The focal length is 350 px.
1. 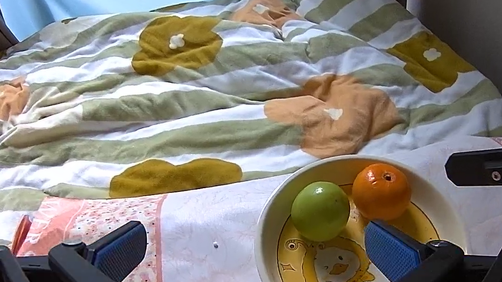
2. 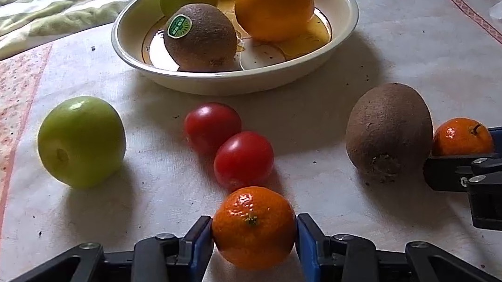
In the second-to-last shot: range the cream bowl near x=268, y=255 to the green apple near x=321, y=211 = 0.060 m
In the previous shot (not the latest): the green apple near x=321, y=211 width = 0.053 m
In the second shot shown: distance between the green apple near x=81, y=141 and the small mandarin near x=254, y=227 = 0.108 m
